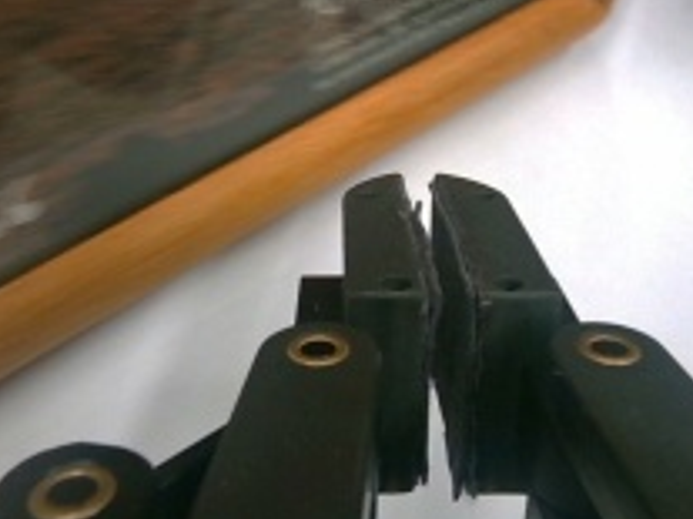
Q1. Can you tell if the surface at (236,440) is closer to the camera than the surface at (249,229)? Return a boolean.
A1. True

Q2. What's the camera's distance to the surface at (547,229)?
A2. 15.2 centimetres.

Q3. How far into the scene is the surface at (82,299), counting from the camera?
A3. 12.2 centimetres.

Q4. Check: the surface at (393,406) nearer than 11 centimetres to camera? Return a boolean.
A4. True

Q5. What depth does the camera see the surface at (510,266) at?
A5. 8.2 centimetres.

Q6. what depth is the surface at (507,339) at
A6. 7.8 centimetres.

